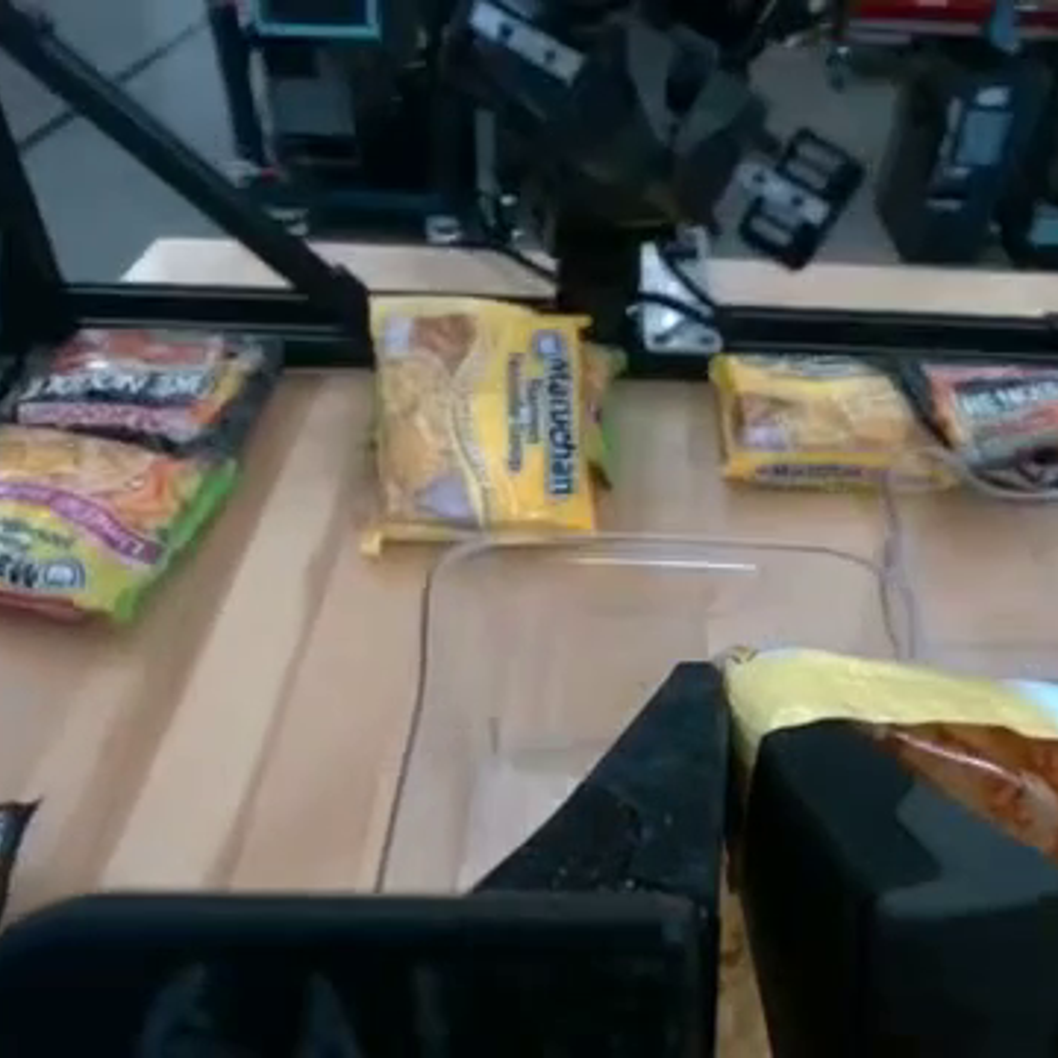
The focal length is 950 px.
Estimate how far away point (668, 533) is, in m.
0.510
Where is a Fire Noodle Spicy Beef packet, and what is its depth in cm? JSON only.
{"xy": [166, 392], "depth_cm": 54.1}
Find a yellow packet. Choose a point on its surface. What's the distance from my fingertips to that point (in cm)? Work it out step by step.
Where the fingertips would meet: at (709, 694), depth ≈ 10.9 cm
Yellow packet: at (480, 371), depth ≈ 50.3 cm
Ahead = object depth - fingertip depth = 50.3 - 10.9 = 39.4 cm
Right of the fingertips ≈ -8.3 cm
Down from the fingertips ≈ -10.4 cm
Total distance = √(ahead² + right² + down²) = √(39.4² + (-8.3)² + (-10.4)²) = 41.6 cm
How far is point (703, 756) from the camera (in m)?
0.078
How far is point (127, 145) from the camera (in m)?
0.528
